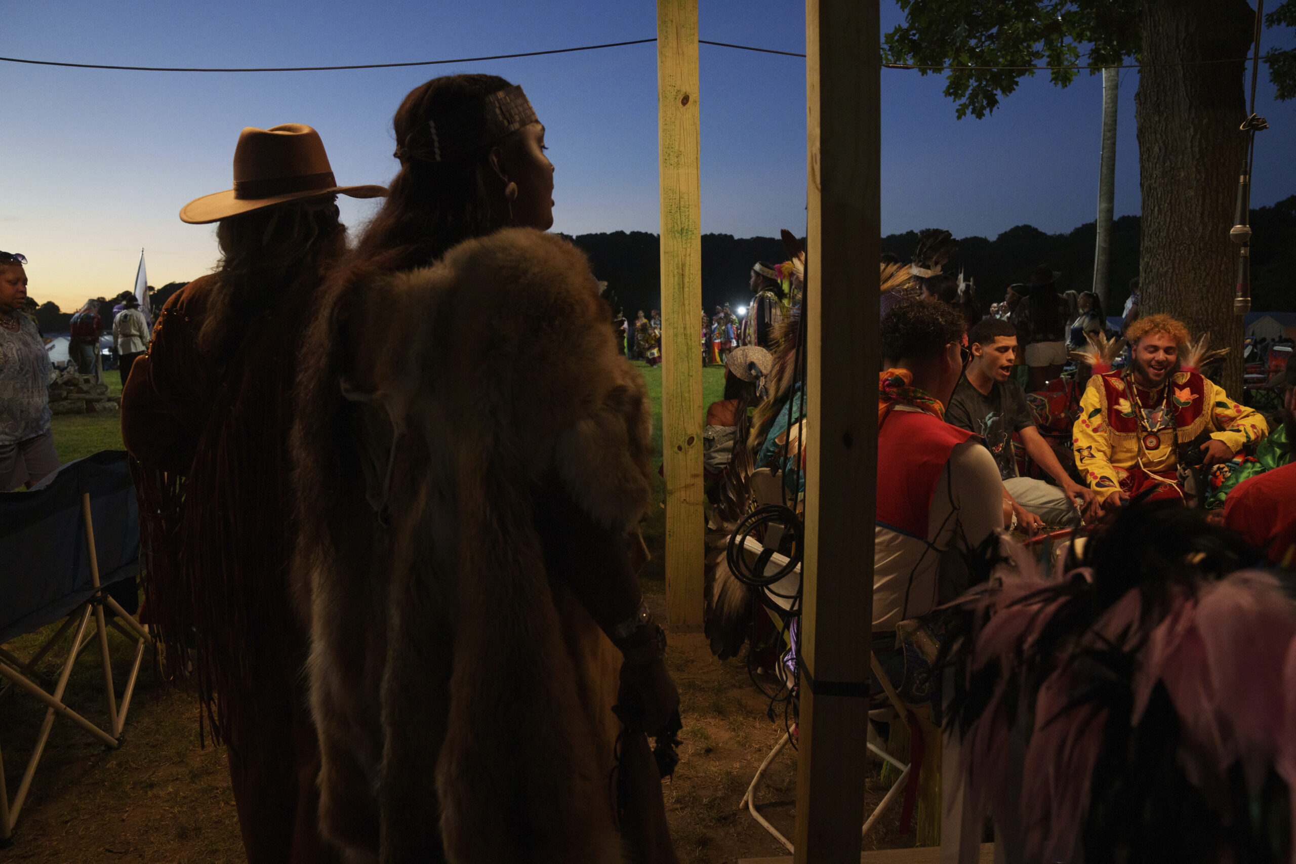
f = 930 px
(1) Which sits closer to the camera, the tan cowboy hat seen at 274,175 or the beaded headband seen at 470,127, in this frame?
Solution: The beaded headband
(2) Report the point-to-point distance between the tan cowboy hat seen at 274,175 and the beaded headband seen at 470,127.
Solution: 0.60 m
(3) What is the depth value of the spot at pixel 536,285?
Solution: 1.34 m
(4) How far off is the spot at pixel 238,490 from whoever took this picture?
Solution: 1.63 m
(5) In this picture, how far from the camera is the spot at pixel 1164,667?
Solution: 1.01 m
(6) Compute the norm of the vector from the spot at pixel 233,339 to the spot at pixel 1164,667.
Solution: 1.51 m
